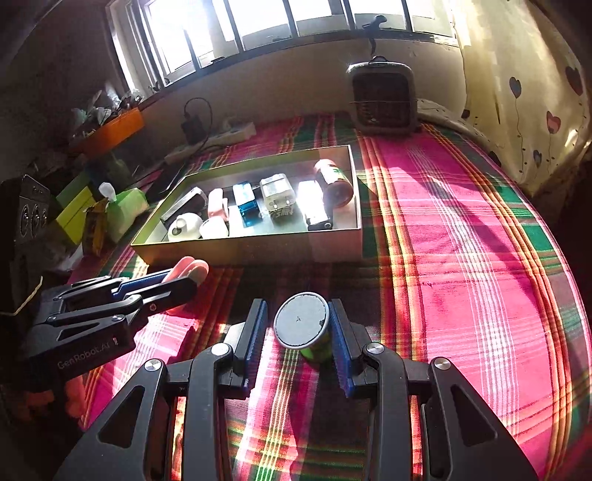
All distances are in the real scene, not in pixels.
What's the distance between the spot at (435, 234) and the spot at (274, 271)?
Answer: ~14.5 cm.
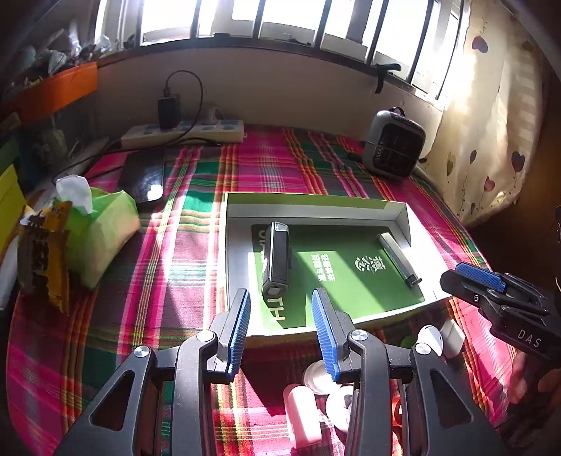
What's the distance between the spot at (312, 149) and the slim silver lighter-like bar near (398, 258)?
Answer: ~29.3 cm.
